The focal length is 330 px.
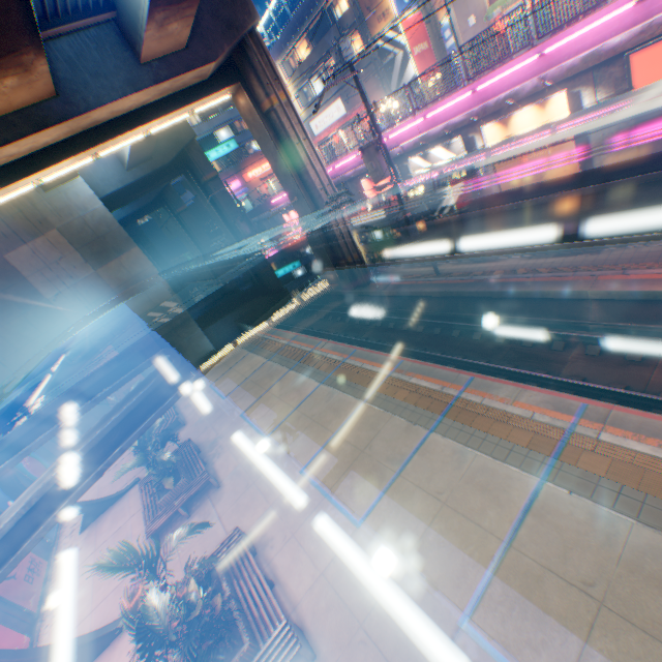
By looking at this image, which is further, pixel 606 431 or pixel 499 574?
pixel 606 431

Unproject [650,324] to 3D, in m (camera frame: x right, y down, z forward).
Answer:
(9.66, -0.20, 10.02)

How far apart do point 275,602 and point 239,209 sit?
2909 centimetres

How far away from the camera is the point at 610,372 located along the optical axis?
962 centimetres

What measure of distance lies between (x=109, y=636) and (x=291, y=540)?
19.1 ft

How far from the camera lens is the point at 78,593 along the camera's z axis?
11.6 m

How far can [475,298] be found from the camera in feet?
48.2

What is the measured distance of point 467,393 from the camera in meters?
10.0

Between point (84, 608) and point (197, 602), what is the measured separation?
300 inches

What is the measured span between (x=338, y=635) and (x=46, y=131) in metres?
17.4

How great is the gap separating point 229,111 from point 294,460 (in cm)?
5045

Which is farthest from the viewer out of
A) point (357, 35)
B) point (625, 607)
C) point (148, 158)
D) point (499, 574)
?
point (357, 35)

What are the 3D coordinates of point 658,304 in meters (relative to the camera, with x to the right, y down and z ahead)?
(9.67, -0.78, 9.78)

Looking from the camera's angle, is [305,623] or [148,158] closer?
[305,623]

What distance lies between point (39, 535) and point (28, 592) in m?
14.8

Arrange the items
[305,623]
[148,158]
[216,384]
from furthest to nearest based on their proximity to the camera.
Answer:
[148,158], [216,384], [305,623]

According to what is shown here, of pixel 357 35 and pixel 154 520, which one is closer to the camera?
pixel 154 520

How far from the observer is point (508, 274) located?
14039mm

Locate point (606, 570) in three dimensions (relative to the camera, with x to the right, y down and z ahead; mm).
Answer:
(4597, 3993, 5520)

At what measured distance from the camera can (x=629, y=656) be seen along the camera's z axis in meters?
4.72

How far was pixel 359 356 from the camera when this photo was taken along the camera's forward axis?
14812 millimetres

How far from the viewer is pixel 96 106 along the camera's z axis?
1228cm

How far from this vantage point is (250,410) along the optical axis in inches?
620
